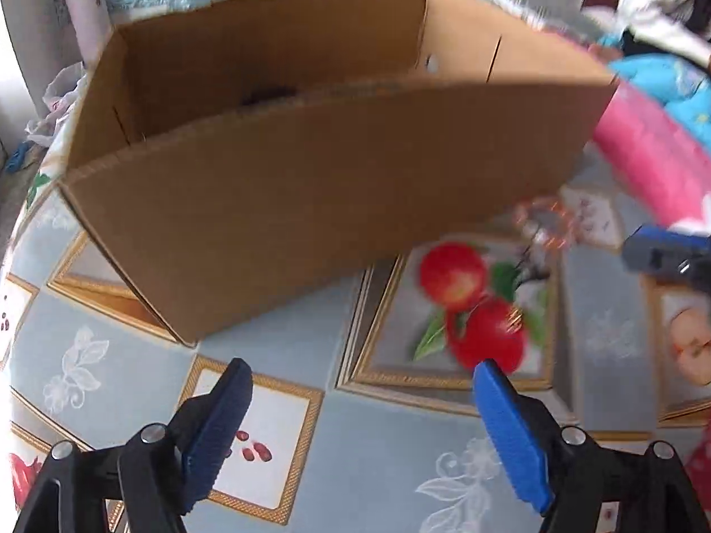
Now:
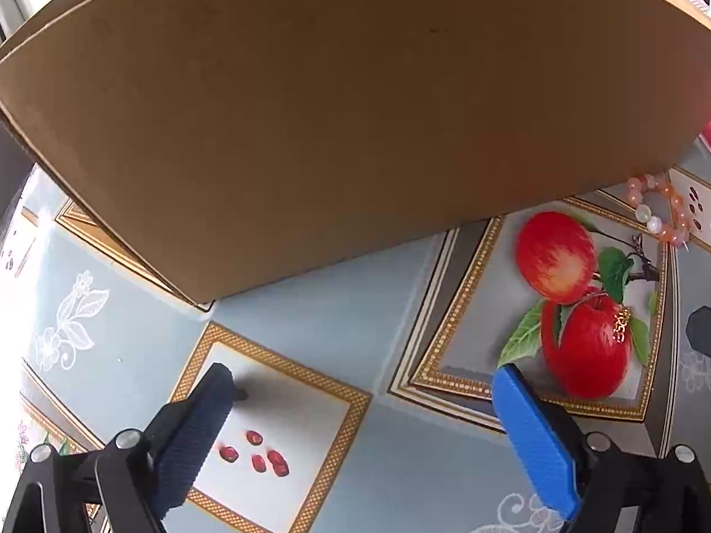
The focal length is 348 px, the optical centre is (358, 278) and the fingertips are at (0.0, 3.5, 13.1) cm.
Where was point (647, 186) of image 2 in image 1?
[534, 207]
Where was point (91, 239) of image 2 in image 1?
[84, 300]
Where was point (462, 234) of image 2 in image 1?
[377, 270]
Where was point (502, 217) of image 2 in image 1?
[407, 252]
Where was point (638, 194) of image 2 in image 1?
[524, 217]
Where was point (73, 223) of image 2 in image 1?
[65, 287]
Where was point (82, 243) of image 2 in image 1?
[75, 304]
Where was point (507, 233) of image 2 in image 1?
[411, 264]
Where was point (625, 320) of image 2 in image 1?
[519, 314]
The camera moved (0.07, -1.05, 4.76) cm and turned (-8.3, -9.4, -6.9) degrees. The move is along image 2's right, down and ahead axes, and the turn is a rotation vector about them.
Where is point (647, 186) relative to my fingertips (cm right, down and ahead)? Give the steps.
Match in image 1: (534, 207)
Lens distortion: too large to triangulate
Estimated depth ≈ 14.4 cm
Right of the camera ≈ 16.7 cm
Down from the camera ≈ -5.3 cm
From the fingertips = (right, down, depth) - fingertips = (16.7, -5.3, 14.4) - (0.0, 3.5, 13.1) = (16.7, -8.8, 1.3) cm
Would the fingertips close on that exact spot? no
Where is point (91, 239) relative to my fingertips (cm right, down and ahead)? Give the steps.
Match in image 1: (84, 300)
Lens distortion: too large to triangulate
Estimated depth ≈ 13.9 cm
Right of the camera ≈ -13.8 cm
Down from the camera ≈ -2.0 cm
From the fingertips = (right, down, depth) - fingertips = (-13.8, -2.0, 13.9) - (0.0, 3.5, 13.1) = (-13.8, -5.5, 0.8) cm
Would the fingertips close on that exact spot? no
